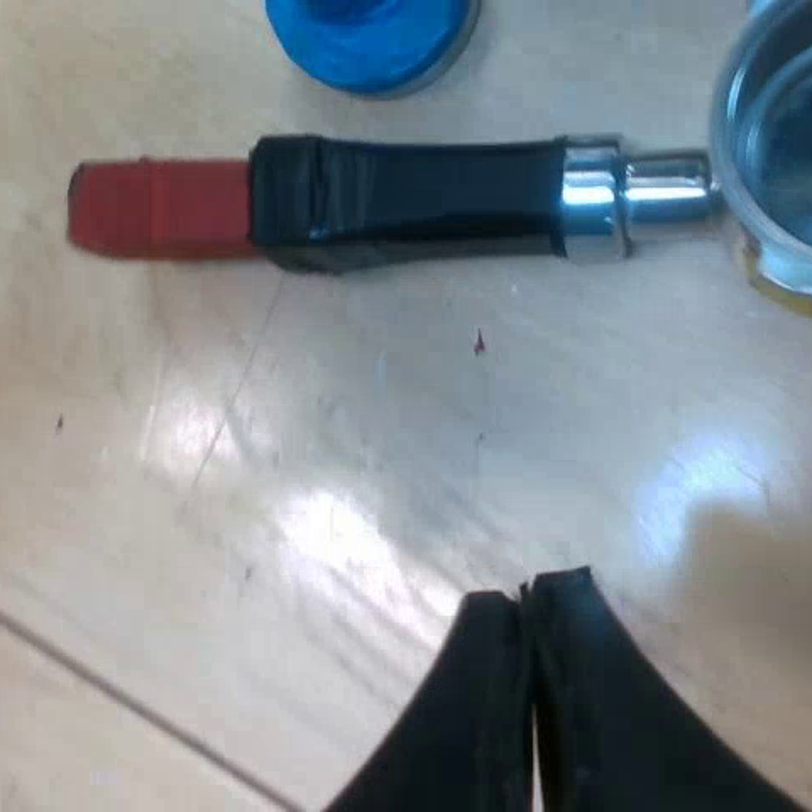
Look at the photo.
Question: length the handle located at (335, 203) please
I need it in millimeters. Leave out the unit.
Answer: 97

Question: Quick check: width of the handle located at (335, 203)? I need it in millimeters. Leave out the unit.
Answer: 23

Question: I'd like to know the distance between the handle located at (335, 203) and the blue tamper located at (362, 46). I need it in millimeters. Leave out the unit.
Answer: 40

